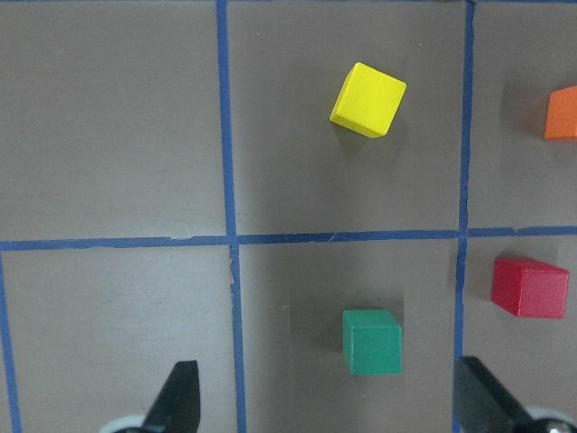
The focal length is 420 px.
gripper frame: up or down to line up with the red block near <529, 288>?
Move the gripper down.

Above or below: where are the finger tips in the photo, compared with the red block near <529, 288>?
The finger tips appear below the red block near <529, 288> in the photo.

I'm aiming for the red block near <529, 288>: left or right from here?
That's right.

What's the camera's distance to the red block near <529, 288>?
The depth is 0.402 metres.

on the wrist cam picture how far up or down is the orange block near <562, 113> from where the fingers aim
A correction of 0.131 metres up.

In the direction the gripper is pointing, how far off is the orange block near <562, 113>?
0.266 metres from the fingertips.

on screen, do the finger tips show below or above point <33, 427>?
The finger tips appear above point <33, 427> in the image.

